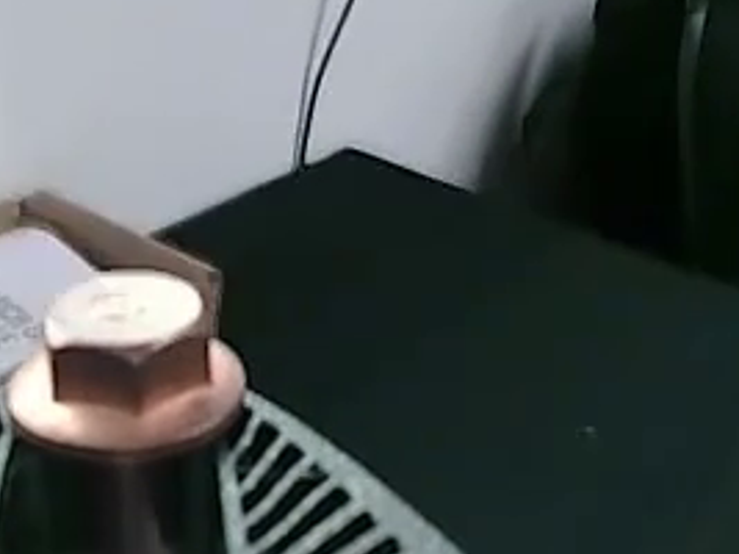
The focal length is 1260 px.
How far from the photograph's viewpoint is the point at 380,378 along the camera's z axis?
1.780 feet

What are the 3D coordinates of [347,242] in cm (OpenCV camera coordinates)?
(-1.1, -1.8, 65.1)

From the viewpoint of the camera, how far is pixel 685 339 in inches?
24.54

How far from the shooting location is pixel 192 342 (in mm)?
116

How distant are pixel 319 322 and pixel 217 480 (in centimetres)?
46.2

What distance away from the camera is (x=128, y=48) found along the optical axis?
620 mm

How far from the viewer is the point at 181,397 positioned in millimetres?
117

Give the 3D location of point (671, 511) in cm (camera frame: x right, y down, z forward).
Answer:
(11.1, 8.7, 49.7)

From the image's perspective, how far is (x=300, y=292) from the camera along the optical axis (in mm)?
597

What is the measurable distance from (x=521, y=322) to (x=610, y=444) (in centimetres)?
9.4

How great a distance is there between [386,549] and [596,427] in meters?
0.450

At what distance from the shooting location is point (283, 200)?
681mm

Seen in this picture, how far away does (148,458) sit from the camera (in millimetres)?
112

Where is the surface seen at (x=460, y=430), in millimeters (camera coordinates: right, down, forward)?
(36, 61, 519)

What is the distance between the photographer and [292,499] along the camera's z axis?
0.350 ft
